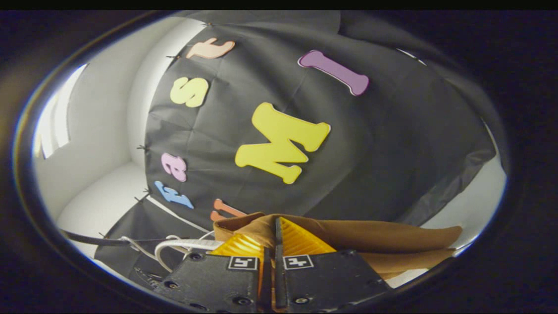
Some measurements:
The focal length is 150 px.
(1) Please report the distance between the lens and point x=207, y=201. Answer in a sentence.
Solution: The distance between the lens and point x=207, y=201 is 75.3 centimetres.
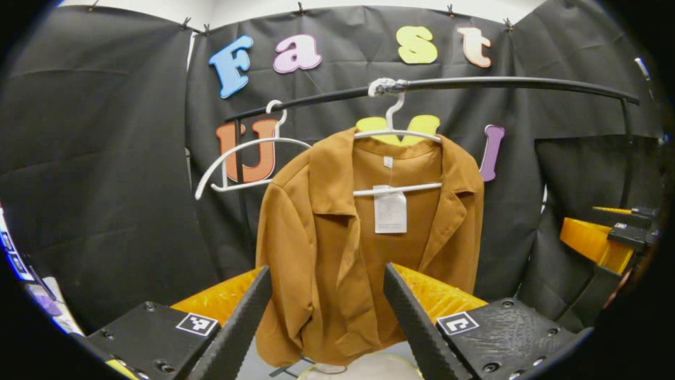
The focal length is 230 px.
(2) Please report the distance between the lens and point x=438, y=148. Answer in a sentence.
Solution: The distance between the lens and point x=438, y=148 is 32.7 centimetres.
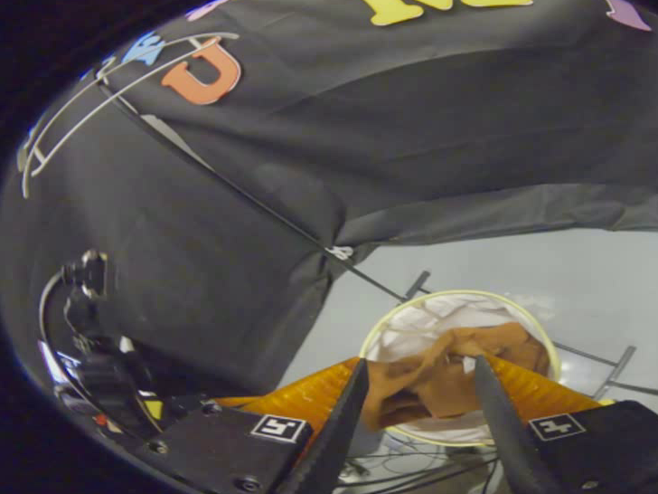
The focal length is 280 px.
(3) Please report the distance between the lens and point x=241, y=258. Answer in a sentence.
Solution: The distance between the lens and point x=241, y=258 is 124.2 centimetres.
